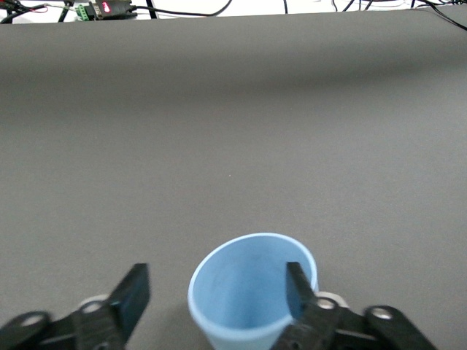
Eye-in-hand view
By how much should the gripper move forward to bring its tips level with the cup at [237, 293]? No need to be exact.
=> 4 cm
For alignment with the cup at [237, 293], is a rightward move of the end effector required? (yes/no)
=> Yes
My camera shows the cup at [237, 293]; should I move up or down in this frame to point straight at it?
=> Down
